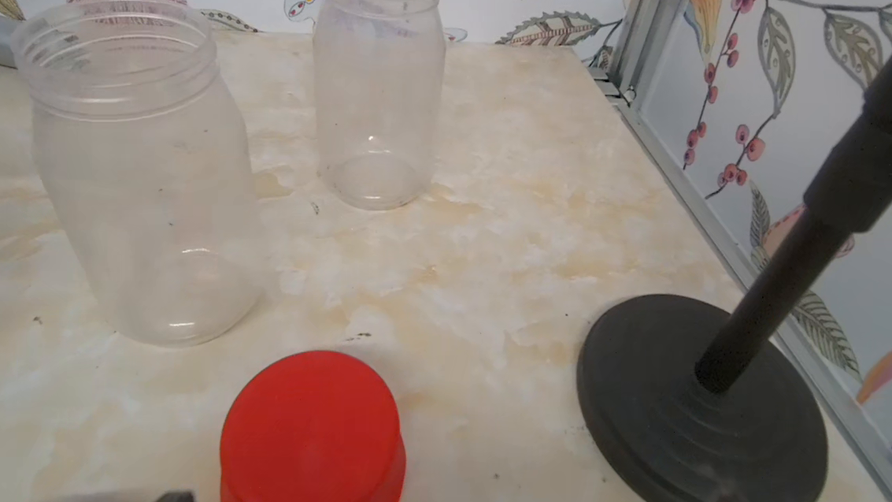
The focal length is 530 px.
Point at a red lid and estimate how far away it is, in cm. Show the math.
Pixel: (311, 448)
Opposite edges: (220, 461), (405, 461)
Size in pixels = 405 - 220 = 185 px
True size ≈ 6.5 cm
Depth = focal length · true size / size in pixels = 530 · 6.5 / 185 = 18.6 cm
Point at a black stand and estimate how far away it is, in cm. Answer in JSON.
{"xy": [696, 407], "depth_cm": 24.1}
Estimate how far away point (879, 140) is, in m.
0.165
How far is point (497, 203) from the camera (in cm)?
35.0
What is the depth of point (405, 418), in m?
0.236
